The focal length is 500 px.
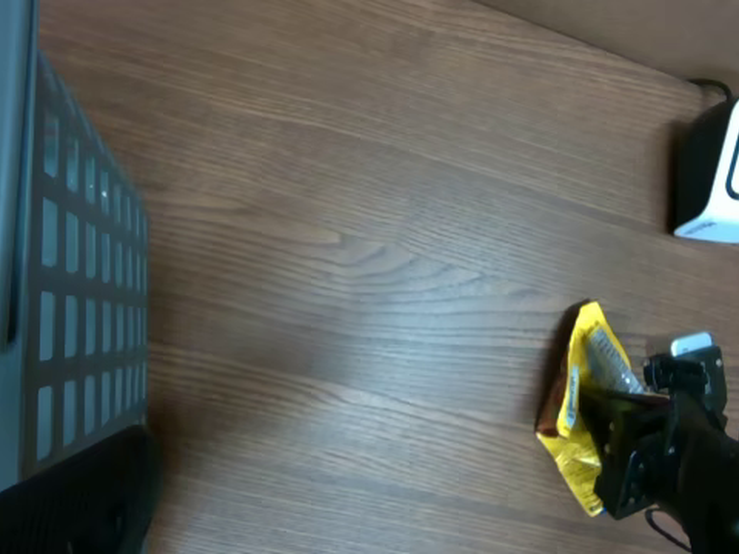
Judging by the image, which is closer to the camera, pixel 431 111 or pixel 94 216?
pixel 94 216

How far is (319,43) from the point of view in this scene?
450 mm

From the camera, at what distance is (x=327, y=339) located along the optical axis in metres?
0.421

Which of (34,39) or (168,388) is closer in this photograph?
(34,39)

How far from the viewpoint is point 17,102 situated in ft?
0.488

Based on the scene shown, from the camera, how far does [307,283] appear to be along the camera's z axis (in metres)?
0.425

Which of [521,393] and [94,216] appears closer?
[94,216]

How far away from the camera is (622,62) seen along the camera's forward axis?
0.483m

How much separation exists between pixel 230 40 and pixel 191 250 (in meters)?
0.185

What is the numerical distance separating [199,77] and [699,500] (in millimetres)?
456

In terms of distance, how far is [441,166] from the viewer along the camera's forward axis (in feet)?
1.476

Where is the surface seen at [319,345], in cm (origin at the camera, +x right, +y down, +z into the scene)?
(-4.0, 5.7, 42.0)

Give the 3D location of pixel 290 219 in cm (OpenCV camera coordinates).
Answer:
(-6.6, -4.9, 43.0)

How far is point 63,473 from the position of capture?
0.249ft

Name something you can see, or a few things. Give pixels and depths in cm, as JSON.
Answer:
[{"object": "basket wall", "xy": [63, 293], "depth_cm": 21.0}]

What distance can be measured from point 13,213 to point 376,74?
363mm

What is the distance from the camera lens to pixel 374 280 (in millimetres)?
432

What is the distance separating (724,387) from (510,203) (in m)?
0.225
